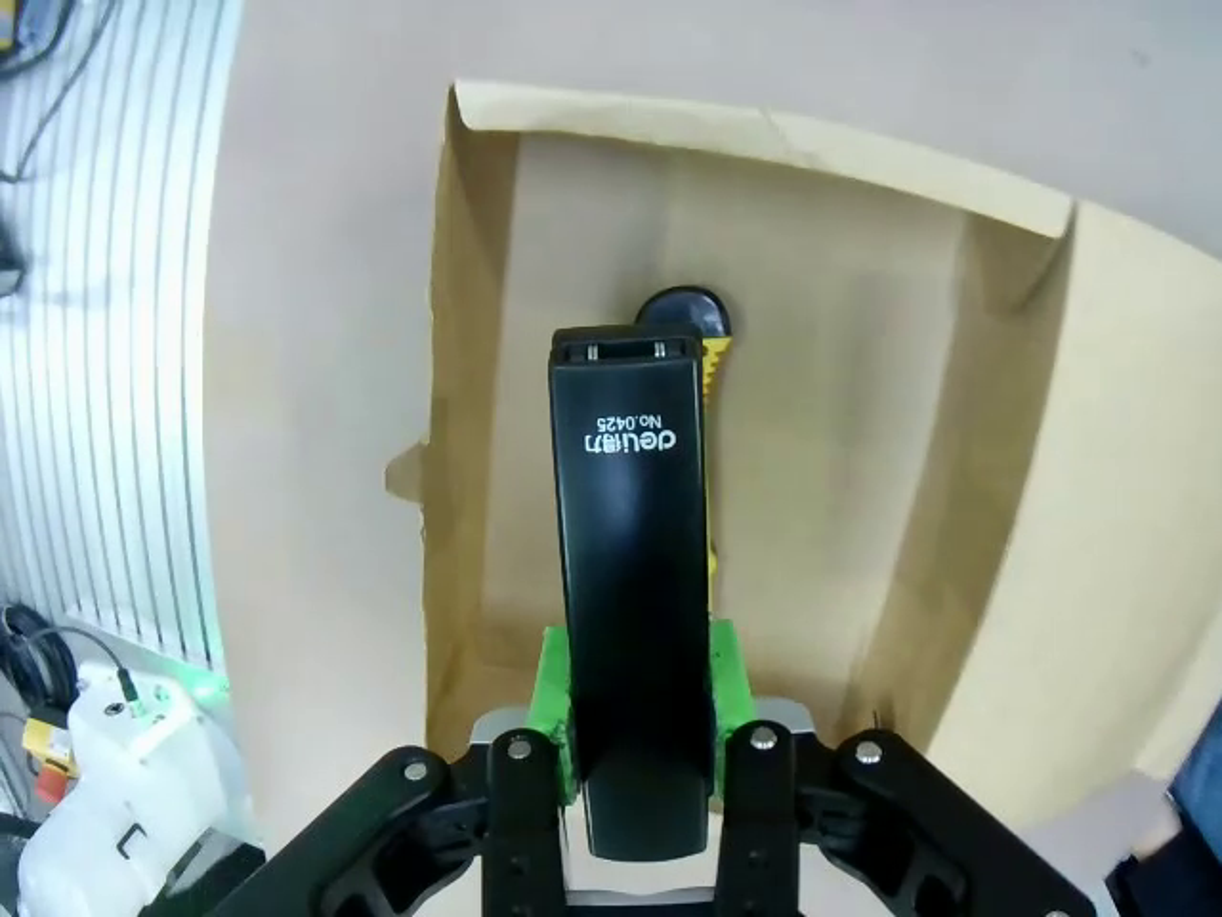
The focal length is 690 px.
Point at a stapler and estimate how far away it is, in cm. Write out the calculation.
Position in the image: (631, 575)
Edge pixels: (564, 595), (707, 590)
Apparent size = sqrt((707 - 564)**2 + (595 - 590)**2) = 143 px
Physical size ~ 2.5 cm
Distance from the camera = focal length * physical size / apparent size = 690 * 2.5 / 143 = 12.1 cm
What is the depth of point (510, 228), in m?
0.26
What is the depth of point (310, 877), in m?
0.08
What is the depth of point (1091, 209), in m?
0.15
